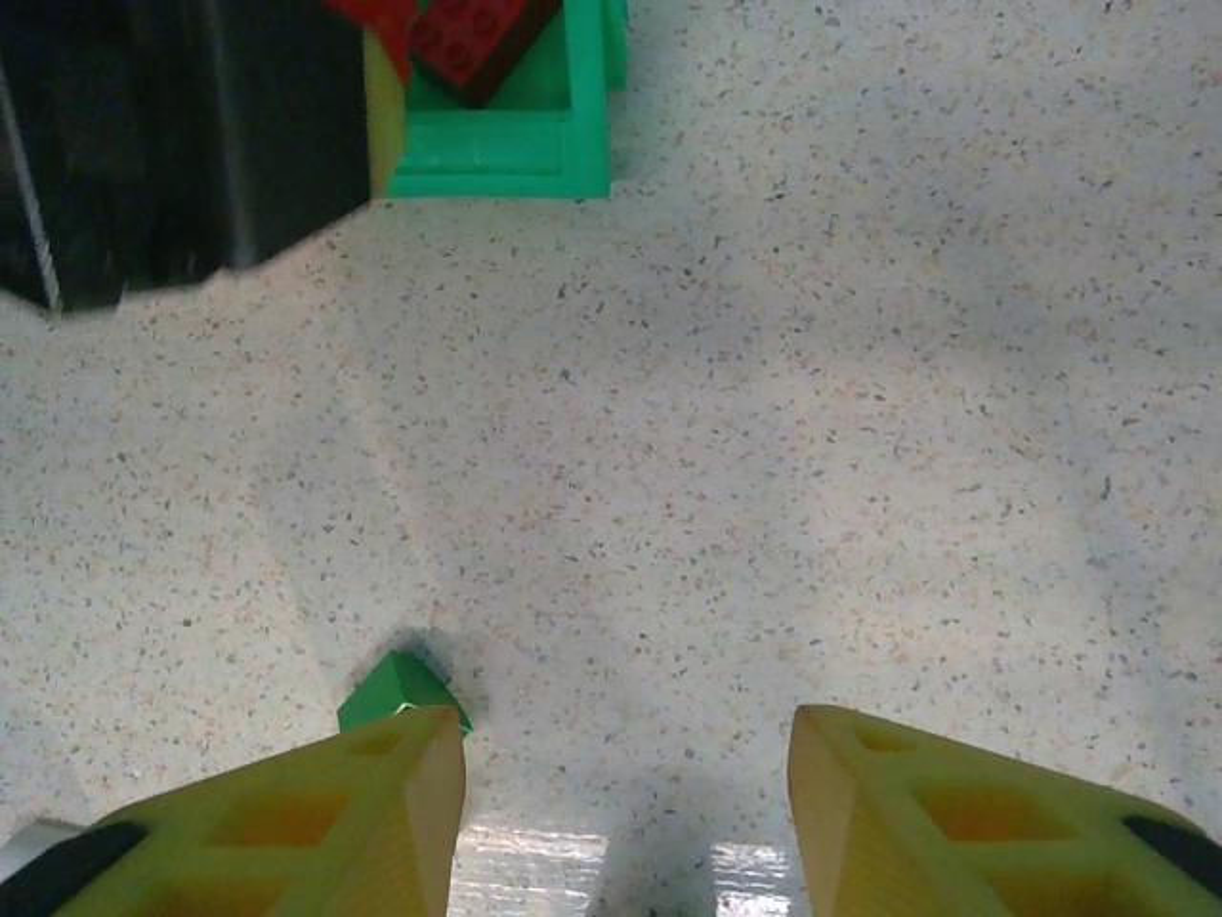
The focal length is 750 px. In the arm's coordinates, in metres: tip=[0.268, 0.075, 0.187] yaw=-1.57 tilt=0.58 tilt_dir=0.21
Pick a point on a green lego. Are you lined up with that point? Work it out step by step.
Green lego: at (392, 692)
Spot straight below the gripper: (691, 616)
Offset right in the image ≈ -0.102 m
Offset up in the image ≈ -0.024 m
Image right, in the arm's axes = (cos(yaw), sin(yaw)) = (cos(-1.57), sin(-1.57)) = (0.001, -1.000)
Image up, in the arm's axes = (-sin(yaw), cos(yaw)) = (1.000, 0.001)
Move = offset right · image right + offset up · image up = -0.102 · (0.001, -1.000) + (-0.024) · (1.000, 0.001) = (-0.024, 0.102) m
Goal = tip + move = (0.268, 0.075) + (-0.024, 0.102) = (0.244, 0.177) m
Length of the move = √((-0.024)² + 0.102²) = 0.105 m
Lined up (within 0.02 m)? 0.105 ≥ 0.02, so no
